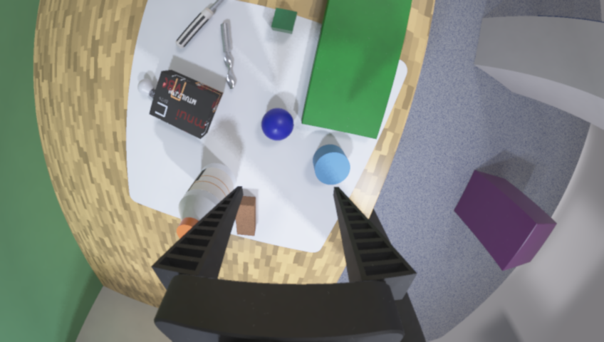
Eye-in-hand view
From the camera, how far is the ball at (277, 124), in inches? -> 9.5 inches
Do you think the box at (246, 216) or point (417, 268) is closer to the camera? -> The box at (246, 216)
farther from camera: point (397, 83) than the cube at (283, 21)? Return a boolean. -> True
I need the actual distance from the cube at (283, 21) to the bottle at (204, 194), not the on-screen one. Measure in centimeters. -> 21.2 centimeters
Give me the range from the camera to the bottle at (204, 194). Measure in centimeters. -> 23.3 centimeters
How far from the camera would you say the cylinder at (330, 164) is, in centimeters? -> 27.9 centimeters
